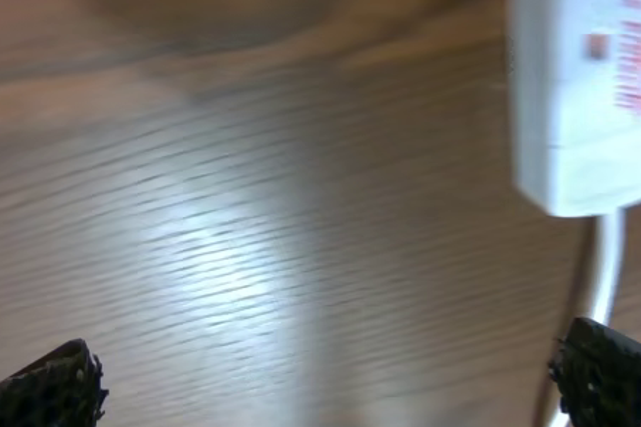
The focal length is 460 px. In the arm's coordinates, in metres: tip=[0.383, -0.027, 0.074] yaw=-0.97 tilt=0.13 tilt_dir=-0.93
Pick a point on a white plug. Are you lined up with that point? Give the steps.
White plug: pixel (628, 12)
Going straight down, the gripper lands at: (285, 198)
Offset right in the picture: about 0.098 m
Offset up in the picture: about 0.065 m
Picture right, in the arm's axes = (cos(yaw), sin(yaw)) = (cos(-0.97), sin(-0.97)) = (0.565, -0.825)
Picture up, in the arm's axes = (-sin(yaw), cos(yaw)) = (0.825, 0.565)
Move = offset right * picture right + offset up * picture up = 0.098 * (0.565, -0.825) + 0.065 * (0.825, 0.565) = (0.109, -0.044) m
New position = tip + move = (0.383, -0.027) + (0.109, -0.044) = (0.492, -0.071) m
Distance to move = sqrt(0.109^2 + (-0.044)^2) = 0.118 m
Lined up (within 0.02 m)? 0.118 >= 0.02, so no
